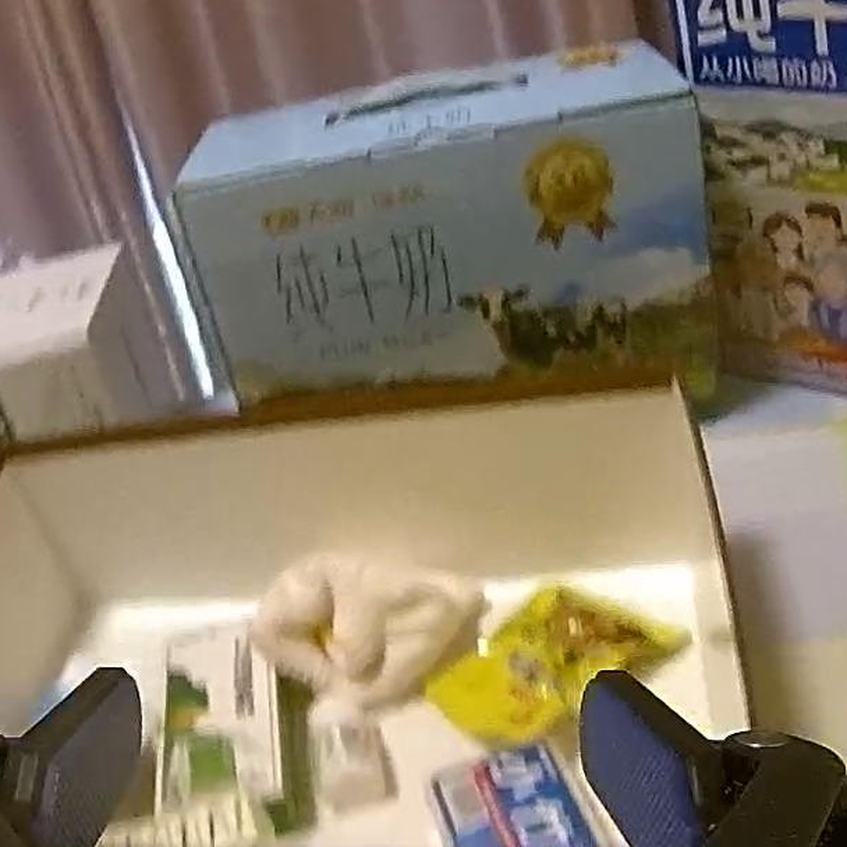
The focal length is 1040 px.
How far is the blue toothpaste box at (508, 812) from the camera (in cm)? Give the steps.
Physical size ≈ 5.1 cm
Opposite edges: (442, 826), (576, 799)
Size in pixels = √((576 − 442)² + (826 − 799)²) = 137 px
Distance from the camera = focal length × physical size / size in pixels = 1040 × 5.1 / 137 = 38.7 cm
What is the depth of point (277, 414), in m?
0.489
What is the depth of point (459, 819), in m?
0.374
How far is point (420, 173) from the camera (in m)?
0.516
